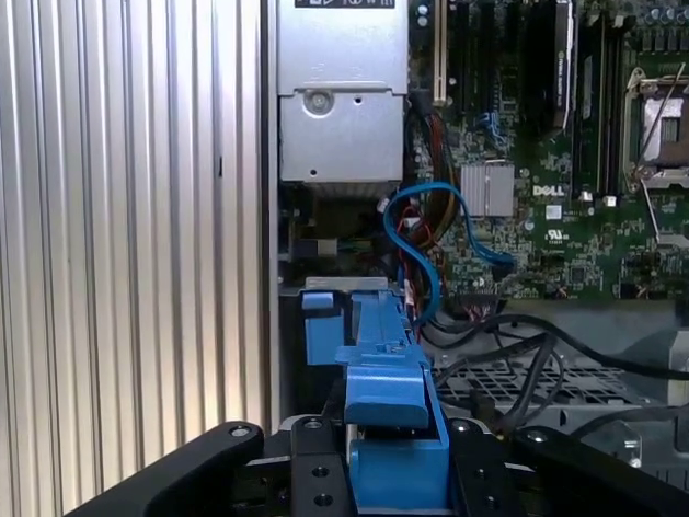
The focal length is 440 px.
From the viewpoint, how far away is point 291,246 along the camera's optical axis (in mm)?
247

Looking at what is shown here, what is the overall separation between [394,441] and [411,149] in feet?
0.88

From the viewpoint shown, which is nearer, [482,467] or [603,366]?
[482,467]

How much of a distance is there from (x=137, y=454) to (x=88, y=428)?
0.05 m

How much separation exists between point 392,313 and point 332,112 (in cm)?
10.6

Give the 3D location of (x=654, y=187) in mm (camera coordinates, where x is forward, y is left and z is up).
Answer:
(357, -257, 59)

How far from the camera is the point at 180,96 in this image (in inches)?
15.16

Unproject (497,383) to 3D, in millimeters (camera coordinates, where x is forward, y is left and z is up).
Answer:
(342, -122, -100)

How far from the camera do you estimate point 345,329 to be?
242 mm

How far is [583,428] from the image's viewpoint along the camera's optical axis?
0.28 meters

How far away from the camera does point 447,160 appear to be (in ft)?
0.98

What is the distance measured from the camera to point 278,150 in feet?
0.73

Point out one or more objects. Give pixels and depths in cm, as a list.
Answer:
- caddy [393,428]: 11.1 cm

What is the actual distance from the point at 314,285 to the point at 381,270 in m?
0.10

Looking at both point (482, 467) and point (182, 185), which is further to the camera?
point (182, 185)

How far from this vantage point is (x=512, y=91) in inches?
14.23

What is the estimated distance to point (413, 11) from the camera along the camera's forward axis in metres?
0.35

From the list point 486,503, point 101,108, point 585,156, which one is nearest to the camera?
point 486,503
